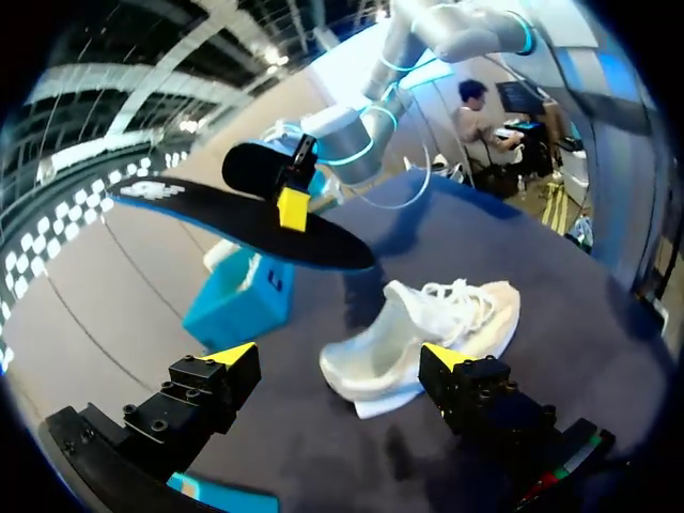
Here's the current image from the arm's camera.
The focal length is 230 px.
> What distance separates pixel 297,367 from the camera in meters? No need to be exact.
0.4 m
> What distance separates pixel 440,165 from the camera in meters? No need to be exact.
1.7 m
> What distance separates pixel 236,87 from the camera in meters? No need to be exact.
4.2 m
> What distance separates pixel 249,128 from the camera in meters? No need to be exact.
2.1 m
